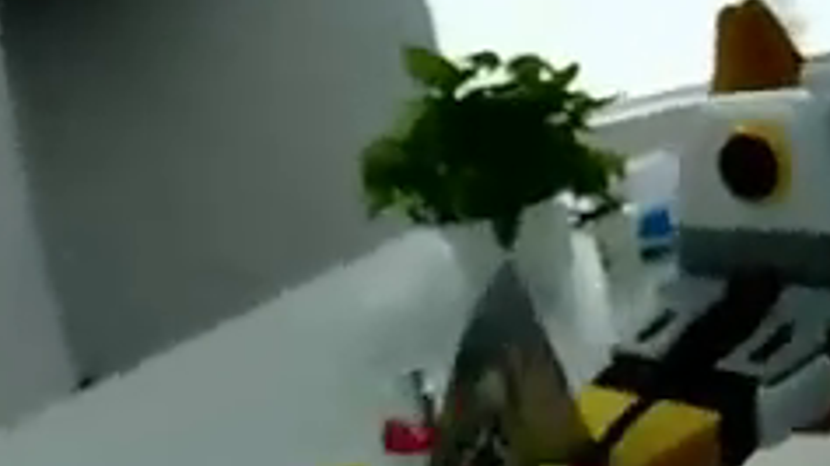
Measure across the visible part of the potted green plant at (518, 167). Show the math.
Real size ≈ 32.0 cm
Edges: (400, 118), (604, 203)
Apparent size = √((604 - 400)² + (203 - 118)²) = 221 px
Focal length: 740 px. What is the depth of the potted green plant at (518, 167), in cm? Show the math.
Depth = focal length · real size / apparent size = 740 · 32.0 / 221 = 107.1 cm
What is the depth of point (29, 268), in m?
2.620
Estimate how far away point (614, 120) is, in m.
2.380
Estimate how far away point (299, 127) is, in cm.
290.5
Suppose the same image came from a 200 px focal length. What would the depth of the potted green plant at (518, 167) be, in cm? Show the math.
Depth = focal length · real size / apparent size = 200 · 32.0 / 221 = 29.0 cm
